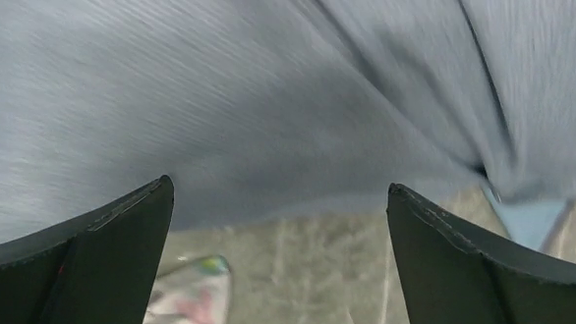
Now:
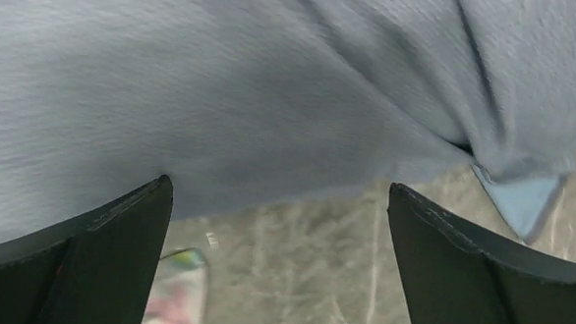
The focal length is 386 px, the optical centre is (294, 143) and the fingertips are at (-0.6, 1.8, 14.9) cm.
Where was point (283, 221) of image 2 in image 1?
[302, 233]
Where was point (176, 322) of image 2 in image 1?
out of view
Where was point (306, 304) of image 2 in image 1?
[320, 313]
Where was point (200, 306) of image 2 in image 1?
[223, 311]
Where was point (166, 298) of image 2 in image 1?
[194, 301]
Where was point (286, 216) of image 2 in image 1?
[305, 228]
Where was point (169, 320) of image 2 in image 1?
[196, 322]
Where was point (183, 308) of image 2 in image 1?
[208, 311]
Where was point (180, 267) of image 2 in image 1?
[206, 272]
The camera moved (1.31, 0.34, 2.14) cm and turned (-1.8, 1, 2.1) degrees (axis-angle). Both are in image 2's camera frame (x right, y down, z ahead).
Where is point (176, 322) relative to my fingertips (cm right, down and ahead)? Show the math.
Same point in image 1: out of view, so can't triangulate
Depth by eye ≈ 26.0 cm
Right of the camera ≈ -8.0 cm
Down from the camera ≈ 12.2 cm
From the fingertips = (right, down, depth) - fingertips = (-8.0, 12.2, 26.0) - (-0.6, 1.8, 14.9) = (-7.4, 10.4, 11.1) cm
Would the fingertips close on that exact spot? no
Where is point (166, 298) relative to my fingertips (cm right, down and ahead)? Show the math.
Same point in image 1: (194, 301)
Lens distortion: small
Corrected for the turn = (194, 301) rotated by (1.8, -1, -2.1) degrees = (194, 291)
Shift in x = 194 - 166 = 28 px
Pixels from centre = 194 - 294 = -100 px
Depth = (focal length * move right - pixels from centre * move ahead) / shift = (386 * 1.31 - (-100) * 2.14) / 28 = (505.66 - (-214)) / 28 = 719.66 / 28 = 25.7 cm
Right of the camera = (x - centre x) * depth / focal length = (166 - 294) * 25.7 / 386 = -8.5 cm
Down from the camera = (y - centre y) * depth / focal length = (298 - 143) * 25.7 / 386 = 10.3 cm
From the fingertips = (right, down, depth) - fingertips = (-8.5, 10.3, 25.7) - (-0.6, 1.8, 14.9) = (-7.9, 8.5, 10.8) cm
Would the fingertips close on that exact spot? no
